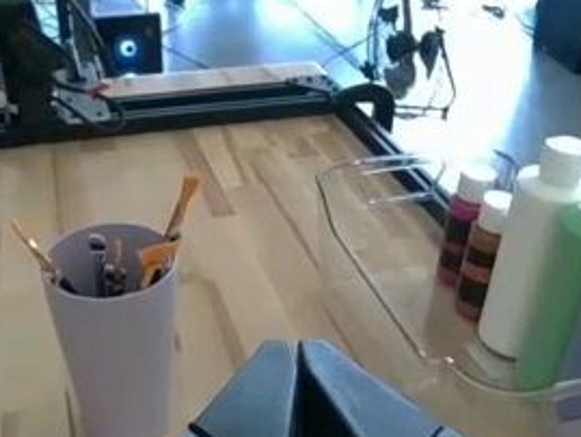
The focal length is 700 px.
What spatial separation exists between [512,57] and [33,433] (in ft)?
11.32

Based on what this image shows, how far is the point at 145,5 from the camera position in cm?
247.4

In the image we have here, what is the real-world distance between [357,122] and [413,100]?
2.14m

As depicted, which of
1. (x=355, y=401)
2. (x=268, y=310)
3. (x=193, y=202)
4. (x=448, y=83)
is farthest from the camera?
(x=448, y=83)

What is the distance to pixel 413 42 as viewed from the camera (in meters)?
2.61

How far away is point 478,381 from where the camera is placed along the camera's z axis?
0.49m

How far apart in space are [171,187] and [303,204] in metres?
0.14

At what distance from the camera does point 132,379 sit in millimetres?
396

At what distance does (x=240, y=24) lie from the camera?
12.149 ft

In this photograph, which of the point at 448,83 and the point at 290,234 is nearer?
the point at 290,234

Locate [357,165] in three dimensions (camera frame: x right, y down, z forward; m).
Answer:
(0.068, -0.055, 0.743)

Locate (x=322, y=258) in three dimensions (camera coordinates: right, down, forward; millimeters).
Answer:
(28, 36, 625)

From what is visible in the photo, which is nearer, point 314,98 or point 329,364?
point 329,364

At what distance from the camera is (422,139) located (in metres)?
2.71

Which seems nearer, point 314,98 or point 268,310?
point 268,310

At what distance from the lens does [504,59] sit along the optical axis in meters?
3.49

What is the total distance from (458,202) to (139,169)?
0.35m

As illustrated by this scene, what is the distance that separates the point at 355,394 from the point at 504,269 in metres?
0.44

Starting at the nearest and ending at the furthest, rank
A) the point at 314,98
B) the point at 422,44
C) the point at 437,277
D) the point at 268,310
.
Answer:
the point at 268,310, the point at 437,277, the point at 314,98, the point at 422,44

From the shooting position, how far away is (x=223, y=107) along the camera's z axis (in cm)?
86.2

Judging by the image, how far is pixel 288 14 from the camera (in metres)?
3.88

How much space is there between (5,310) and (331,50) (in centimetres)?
301.2

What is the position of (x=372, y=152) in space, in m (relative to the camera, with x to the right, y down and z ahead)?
(0.091, -0.074, 0.807)
